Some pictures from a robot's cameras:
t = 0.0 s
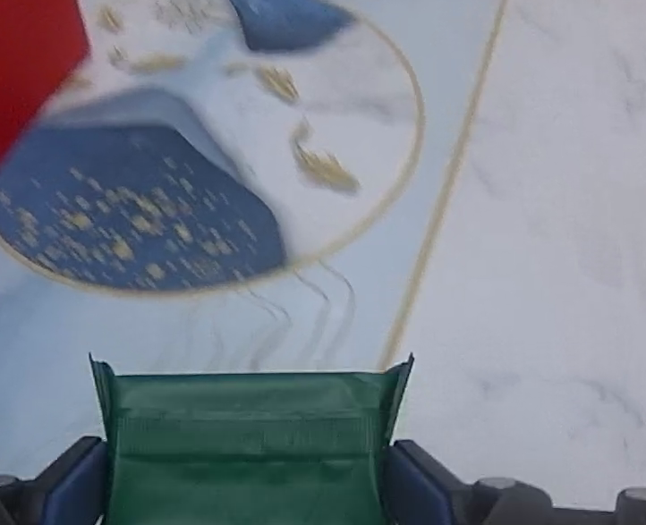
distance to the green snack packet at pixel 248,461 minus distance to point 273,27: -24.6 cm
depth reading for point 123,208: 29.9 cm
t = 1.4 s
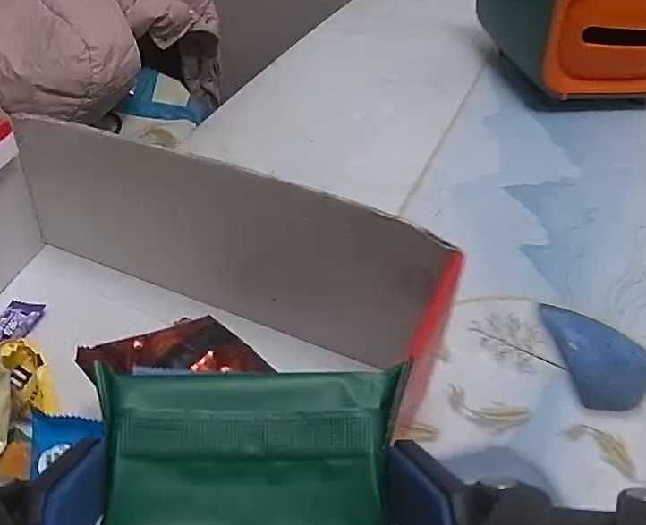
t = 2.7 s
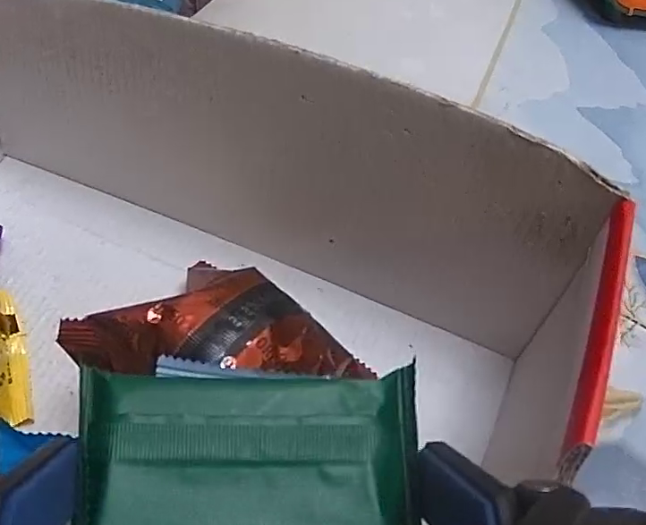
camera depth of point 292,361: 21.1 cm
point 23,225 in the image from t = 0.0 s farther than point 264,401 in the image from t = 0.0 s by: 15.2 cm
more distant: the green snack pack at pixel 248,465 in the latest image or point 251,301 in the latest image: point 251,301 in the latest image
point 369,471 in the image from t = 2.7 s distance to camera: 13.5 cm
